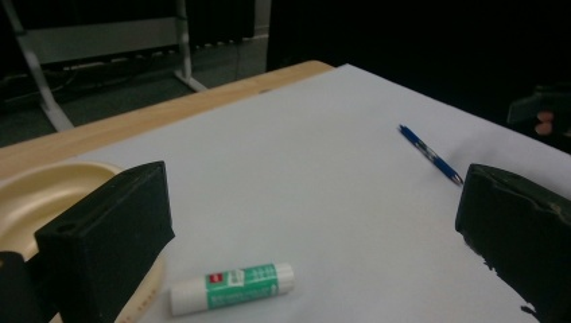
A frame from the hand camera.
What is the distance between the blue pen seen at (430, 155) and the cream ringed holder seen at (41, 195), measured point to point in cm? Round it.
Around 46 centimetres.
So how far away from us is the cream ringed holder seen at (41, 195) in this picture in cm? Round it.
Around 22 centimetres.
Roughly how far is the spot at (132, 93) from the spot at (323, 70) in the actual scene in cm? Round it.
Around 143 centimetres.
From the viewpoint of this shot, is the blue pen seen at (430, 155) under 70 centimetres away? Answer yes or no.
Yes.
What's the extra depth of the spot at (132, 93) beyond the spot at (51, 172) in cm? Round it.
Around 151 centimetres.
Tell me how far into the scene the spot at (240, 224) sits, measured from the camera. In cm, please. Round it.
Around 30 centimetres.
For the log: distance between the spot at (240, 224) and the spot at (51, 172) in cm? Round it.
Around 16 centimetres.
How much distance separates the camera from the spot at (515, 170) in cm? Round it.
Around 44 centimetres.
